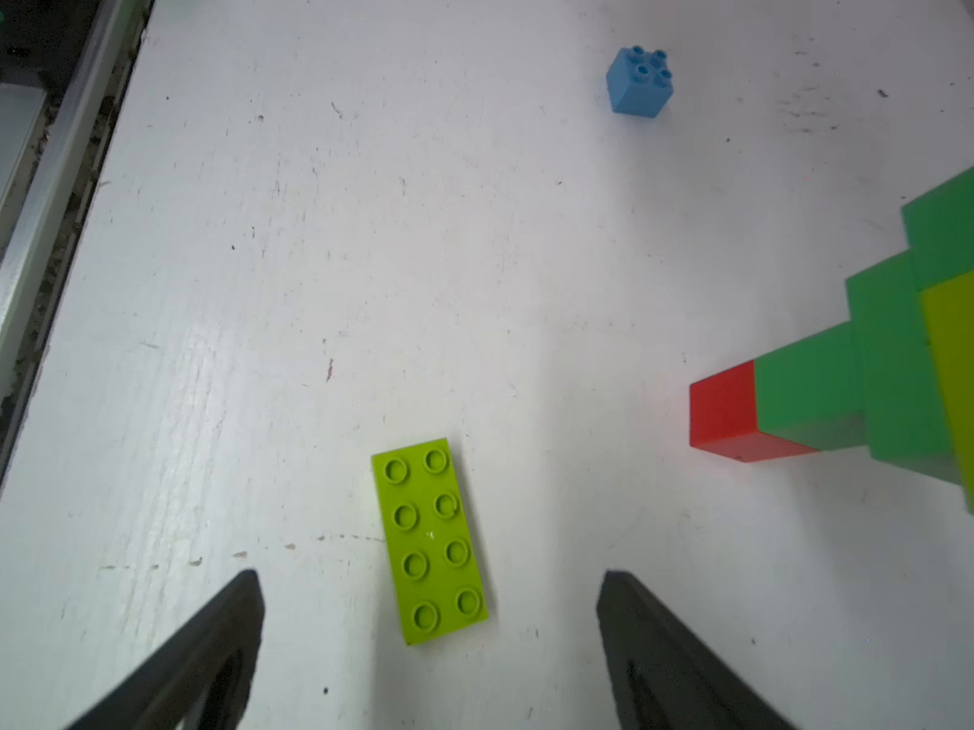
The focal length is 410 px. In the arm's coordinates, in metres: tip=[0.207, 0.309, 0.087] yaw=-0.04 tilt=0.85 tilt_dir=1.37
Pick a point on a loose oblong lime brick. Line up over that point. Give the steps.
Loose oblong lime brick: at (429, 536)
Where the gripper would land: (398, 572)
Gap right in the image ≈ 0.012 m
Gap up in the image ≈ 0.011 m
Image right, in the arm's axes = (cos(yaw), sin(yaw)) = (cos(-0.04), sin(-0.04)) = (0.999, -0.040)
Image up, in the arm's axes = (-sin(yaw), cos(yaw)) = (0.040, 0.999)
Move = gap right × image right + gap up × image up = 0.012 × (0.999, -0.040) + 0.011 × (0.040, 0.999) = (0.012, 0.011) m
New position = tip + move = (0.207, 0.309) + (0.012, 0.011) = (0.219, 0.320) m
Distance to move = √(0.012² + 0.011²) = 0.016 m
Lined up already (within 0.02 m)? 0.016 < 0.02, so yes
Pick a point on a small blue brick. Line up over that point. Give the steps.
Small blue brick: at (639, 83)
Where the gripper would land: (398, 572)
Gap right in the image ≈ 0.144 m
Gap up in the image ≈ 0.263 m
Image right, in the arm's axes = (cos(yaw), sin(yaw)) = (cos(-0.04), sin(-0.04)) = (0.999, -0.040)
Image up, in the arm's axes = (-sin(yaw), cos(yaw)) = (0.040, 0.999)
Move = gap right × image right + gap up × image up = 0.144 × (0.999, -0.040) + 0.263 × (0.040, 0.999) = (0.154, 0.257) m
New position = tip + move = (0.207, 0.309) + (0.154, 0.257) = (0.361, 0.566) m
Distance to move = √(0.154² + 0.257²) = 0.300 m
Lined up already (within 0.02 m)? 0.300 ≥ 0.02, so no
